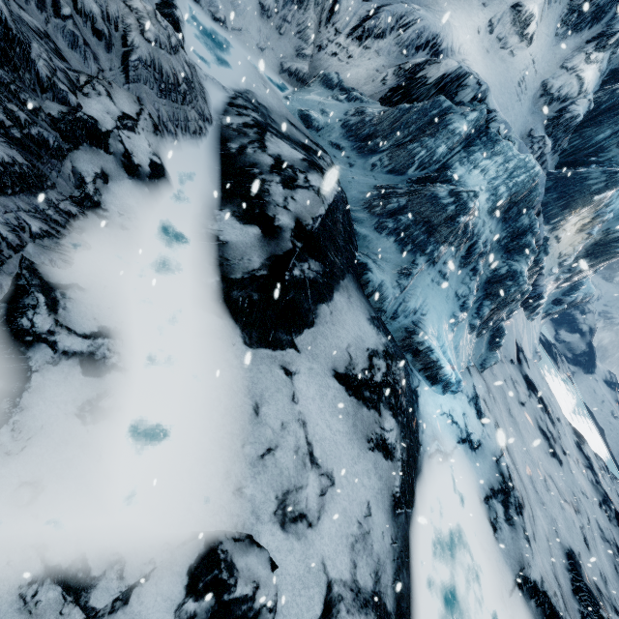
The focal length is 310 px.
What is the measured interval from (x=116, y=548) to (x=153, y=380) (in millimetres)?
1803

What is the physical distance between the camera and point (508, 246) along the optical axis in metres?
12.1

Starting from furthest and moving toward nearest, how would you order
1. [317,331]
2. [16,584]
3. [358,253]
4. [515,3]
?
[515,3] > [358,253] > [317,331] > [16,584]

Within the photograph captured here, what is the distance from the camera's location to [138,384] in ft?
13.1

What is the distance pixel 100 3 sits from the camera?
17.1ft

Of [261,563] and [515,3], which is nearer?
[261,563]

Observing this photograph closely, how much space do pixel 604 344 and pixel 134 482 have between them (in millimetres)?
101751

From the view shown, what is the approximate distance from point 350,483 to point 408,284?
19.1ft

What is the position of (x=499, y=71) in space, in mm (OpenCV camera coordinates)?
(10545, -13228, 17172)

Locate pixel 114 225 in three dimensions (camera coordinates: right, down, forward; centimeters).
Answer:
(-283, -122, 450)

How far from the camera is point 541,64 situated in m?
18.8

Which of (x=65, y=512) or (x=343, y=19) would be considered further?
(x=343, y=19)

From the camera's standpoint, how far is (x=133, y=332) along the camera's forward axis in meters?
4.20

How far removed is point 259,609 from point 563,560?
13.3 m

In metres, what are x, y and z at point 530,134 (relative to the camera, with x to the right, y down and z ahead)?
(13.34, -10.54, 18.69)

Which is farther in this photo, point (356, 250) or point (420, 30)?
point (420, 30)

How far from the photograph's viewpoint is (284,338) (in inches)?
217

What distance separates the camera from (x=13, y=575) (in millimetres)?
2580

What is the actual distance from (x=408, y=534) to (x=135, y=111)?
9257 millimetres

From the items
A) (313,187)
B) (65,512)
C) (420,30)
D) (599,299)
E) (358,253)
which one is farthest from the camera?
(599,299)

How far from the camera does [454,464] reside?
8688 millimetres

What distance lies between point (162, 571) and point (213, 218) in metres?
5.25

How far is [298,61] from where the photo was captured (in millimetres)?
11680
